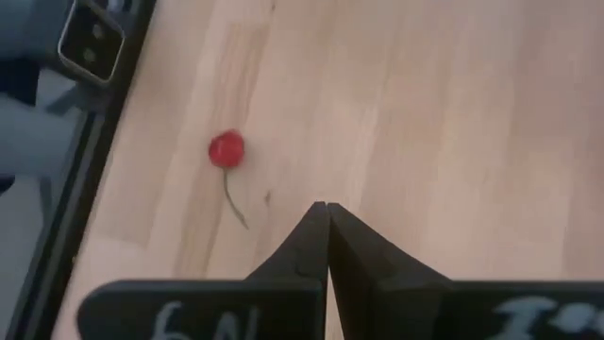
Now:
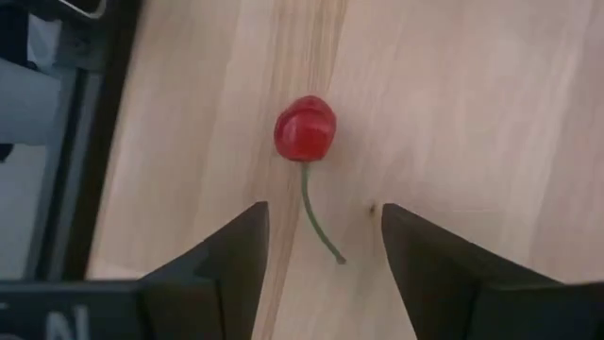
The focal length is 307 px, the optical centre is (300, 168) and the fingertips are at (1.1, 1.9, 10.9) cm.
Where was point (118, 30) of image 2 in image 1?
[118, 90]
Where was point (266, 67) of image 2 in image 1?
[208, 115]
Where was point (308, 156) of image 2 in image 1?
[228, 164]
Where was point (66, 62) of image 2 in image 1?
[82, 108]
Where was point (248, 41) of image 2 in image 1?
[198, 100]
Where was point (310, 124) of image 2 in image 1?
[230, 145]
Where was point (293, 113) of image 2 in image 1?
[220, 139]
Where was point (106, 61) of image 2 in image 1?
[107, 108]
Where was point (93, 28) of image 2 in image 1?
[102, 88]
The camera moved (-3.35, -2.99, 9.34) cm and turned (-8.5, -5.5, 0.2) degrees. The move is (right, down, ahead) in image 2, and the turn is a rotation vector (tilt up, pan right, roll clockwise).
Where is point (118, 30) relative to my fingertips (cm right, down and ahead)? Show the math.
Match in image 1: (118, 90)
Lens distortion: small
Corrected for the turn = (118, 90) rotated by (8.5, 5.5, -0.2) degrees = (148, 45)
Shift in x = 148 − 118 = 30 px
Pixels from centre = 148 − 300 = -152 px
Depth = (focal length × move right − pixels from centre × move ahead) / shift = (307 × (-3.35) − (-152) × 9.34) / 30 = (-1028.45 − (-1419.68)) / 30 = 391.23 / 30 = 13.0 cm
Right of the camera = (x − centre x) × depth / focal length = (118 − 300) × 13.0 / 307 = -7.7 cm
Down from the camera = (y − centre y) × depth / focal length = (30 − 168) × 13.0 / 307 = -5.8 cm
Offset = (right, down, depth) − fingertips = (-7.7, -5.8, 13.0) − (1.1, 1.9, 10.9) = (-8.8, -7.7, 2.1) cm
Between the fingers? no
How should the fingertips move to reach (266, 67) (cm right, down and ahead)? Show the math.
Match in image 1: (208, 115)
Lens distortion: small
Corrected for the turn = (208, 115) rotated by (8.5, 5.5, -0.2) degrees = (236, 69)
Shift in x = 236 − 266 = -30 px
Pixels from centre = 236 − 300 = -64 px
Depth = (focal length × move right − pixels from centre × move ahead) / shift = (307 × (-3.35) − (-64) × 9.34) / (-30) = (-1028.45 − (-597.76)) / (-30) = -430.69 / (-30) = 14.4 cm
Right of the camera = (x − centre x) × depth / focal length = (266 − 300) × 14.4 / 307 = -1.6 cm
Down from the camera = (y − centre y) × depth / focal length = (67 − 168) × 14.4 / 307 = -4.7 cm
Offset = (right, down, depth) − fingertips = (-1.6, -4.7, 14.4) − (1.1, 1.9, 10.9) = (-2.7, -6.6, 3.5) cm
Between the fingers? no
